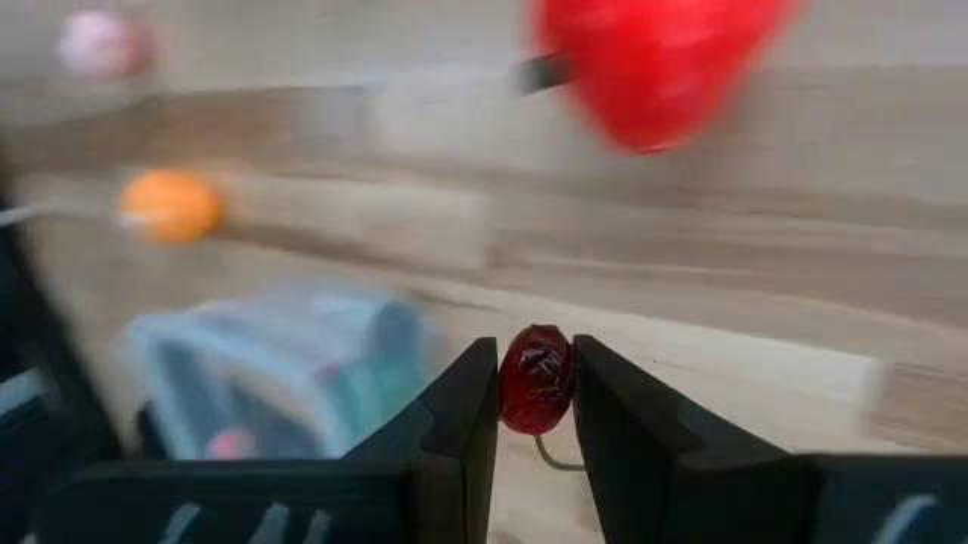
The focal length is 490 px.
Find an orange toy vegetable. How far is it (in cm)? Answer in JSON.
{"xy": [170, 204], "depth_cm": 27.7}
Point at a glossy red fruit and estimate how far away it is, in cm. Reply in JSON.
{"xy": [536, 378], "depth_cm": 9.9}
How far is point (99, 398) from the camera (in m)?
0.545
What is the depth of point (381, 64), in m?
0.205
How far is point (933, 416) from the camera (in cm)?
15.9
